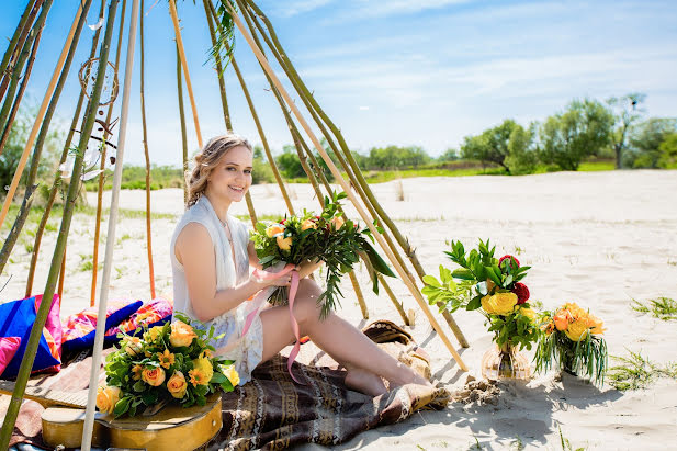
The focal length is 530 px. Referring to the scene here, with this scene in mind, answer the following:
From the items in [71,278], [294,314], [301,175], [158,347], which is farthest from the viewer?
[301,175]

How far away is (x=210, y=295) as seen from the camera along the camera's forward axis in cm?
232

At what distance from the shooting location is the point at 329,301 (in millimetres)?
2387

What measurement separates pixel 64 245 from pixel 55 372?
1181 millimetres

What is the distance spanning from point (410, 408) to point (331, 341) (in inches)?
18.4

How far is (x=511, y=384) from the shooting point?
259 cm

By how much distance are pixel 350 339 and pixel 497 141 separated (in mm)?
28653

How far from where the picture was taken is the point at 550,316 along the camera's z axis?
8.73ft

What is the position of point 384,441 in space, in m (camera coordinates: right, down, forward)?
(0.18, 0.87, 2.13)

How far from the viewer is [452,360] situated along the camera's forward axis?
10.1 ft

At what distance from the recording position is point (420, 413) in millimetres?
2385

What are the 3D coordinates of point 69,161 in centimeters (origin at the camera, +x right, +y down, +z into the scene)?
(-101, -24, 201)

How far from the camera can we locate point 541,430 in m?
2.16

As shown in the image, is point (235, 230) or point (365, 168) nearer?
point (235, 230)

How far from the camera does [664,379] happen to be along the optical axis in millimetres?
2494

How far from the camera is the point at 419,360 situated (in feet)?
9.03

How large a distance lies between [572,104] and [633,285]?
22476 millimetres

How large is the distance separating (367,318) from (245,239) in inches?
55.1

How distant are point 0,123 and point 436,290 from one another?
226 cm

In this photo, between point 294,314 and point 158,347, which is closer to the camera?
point 158,347

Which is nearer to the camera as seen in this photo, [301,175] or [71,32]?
[71,32]

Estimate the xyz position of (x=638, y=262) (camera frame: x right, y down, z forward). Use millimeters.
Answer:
(2676, 333, 4754)

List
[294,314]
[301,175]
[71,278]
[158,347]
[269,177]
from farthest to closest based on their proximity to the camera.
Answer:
[301,175] > [269,177] > [71,278] > [294,314] > [158,347]
